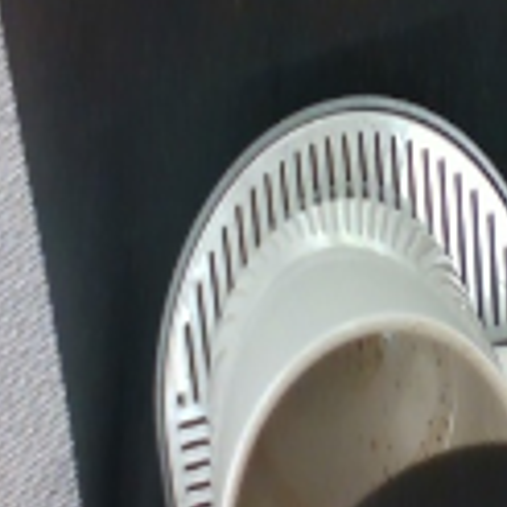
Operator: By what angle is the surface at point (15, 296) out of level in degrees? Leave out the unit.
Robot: 2
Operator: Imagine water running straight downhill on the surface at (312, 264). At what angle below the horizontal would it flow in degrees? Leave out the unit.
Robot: 89
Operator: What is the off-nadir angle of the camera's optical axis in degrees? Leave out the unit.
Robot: 14
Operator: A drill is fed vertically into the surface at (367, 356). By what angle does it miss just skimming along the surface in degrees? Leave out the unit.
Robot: 88
